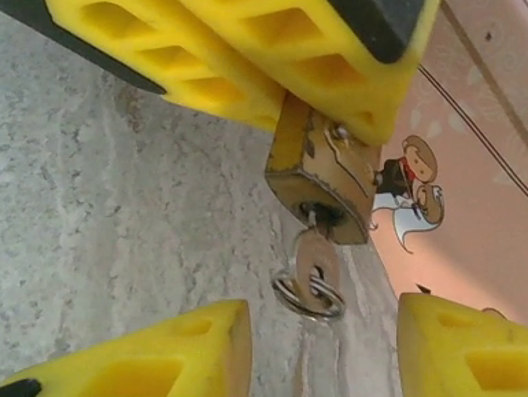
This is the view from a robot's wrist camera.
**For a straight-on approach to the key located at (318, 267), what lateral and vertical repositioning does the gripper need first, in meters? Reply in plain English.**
The gripper is lined up with the key located at (318, 267) once it moves 0.001 m to the left and 0.006 m up.

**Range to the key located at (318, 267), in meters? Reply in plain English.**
The camera depth at the key located at (318, 267) is 0.097 m.

